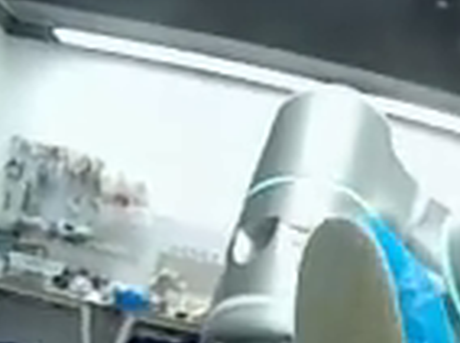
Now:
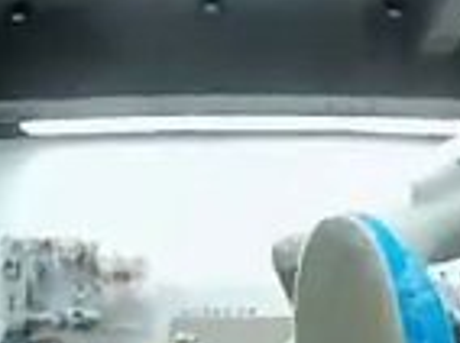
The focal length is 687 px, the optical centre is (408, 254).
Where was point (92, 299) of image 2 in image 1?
[86, 215]
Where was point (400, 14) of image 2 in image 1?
[448, 7]
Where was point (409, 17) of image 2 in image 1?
[456, 13]
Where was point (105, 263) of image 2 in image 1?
[107, 183]
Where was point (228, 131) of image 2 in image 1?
[255, 82]
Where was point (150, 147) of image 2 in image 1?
[175, 80]
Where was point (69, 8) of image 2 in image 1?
out of view
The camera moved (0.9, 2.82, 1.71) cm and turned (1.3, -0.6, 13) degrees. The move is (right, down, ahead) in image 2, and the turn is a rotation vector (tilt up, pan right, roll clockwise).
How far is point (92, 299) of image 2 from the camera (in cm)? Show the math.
Match in image 1: (86, 215)
Lens distortion: too large to triangulate
Estimated depth ≈ 451.1 cm
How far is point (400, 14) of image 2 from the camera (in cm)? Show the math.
Match in image 1: (448, 7)
Lens distortion: too large to triangulate
Estimated depth ≈ 468.5 cm
